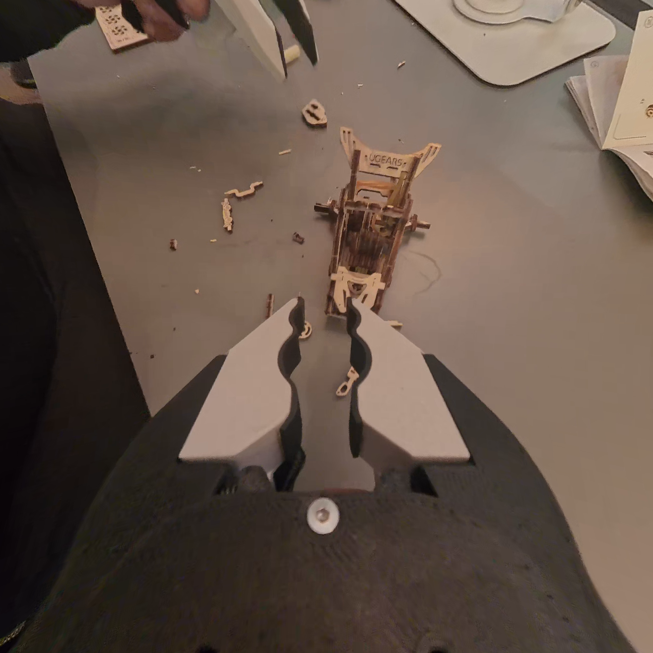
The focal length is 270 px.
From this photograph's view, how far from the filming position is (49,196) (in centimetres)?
23.8

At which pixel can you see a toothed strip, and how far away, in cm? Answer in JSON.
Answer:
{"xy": [227, 217], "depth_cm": 22.3}

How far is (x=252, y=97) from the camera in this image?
27.2 centimetres

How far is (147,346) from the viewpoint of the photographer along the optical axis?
19.6 centimetres

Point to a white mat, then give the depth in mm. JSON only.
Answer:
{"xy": [512, 42], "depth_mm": 282}

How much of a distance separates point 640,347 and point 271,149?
0.324 metres

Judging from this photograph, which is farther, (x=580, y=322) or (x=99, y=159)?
(x=99, y=159)

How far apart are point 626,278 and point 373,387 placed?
0.248 metres

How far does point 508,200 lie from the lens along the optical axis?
0.747 feet

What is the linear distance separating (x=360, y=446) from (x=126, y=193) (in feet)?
0.943

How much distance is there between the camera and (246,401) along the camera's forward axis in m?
0.076

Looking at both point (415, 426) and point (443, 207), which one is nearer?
point (415, 426)

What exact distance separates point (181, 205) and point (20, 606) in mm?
305

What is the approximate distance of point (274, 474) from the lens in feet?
0.552

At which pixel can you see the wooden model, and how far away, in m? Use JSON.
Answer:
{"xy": [371, 229], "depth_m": 0.179}

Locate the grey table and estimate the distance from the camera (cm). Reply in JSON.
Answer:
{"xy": [512, 318], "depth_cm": 19.7}

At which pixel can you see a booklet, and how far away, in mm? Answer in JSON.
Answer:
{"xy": [622, 91], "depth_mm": 222}

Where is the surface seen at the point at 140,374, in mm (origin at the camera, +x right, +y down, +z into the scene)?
(-128, 33, 189)

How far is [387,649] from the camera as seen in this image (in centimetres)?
3.6

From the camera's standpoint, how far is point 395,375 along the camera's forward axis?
0.281 feet

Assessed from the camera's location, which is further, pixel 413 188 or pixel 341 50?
pixel 341 50

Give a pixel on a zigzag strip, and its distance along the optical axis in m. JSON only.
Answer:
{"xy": [244, 194], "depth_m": 0.230}

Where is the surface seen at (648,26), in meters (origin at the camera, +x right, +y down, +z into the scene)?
(0.243, -0.226, 0.207)
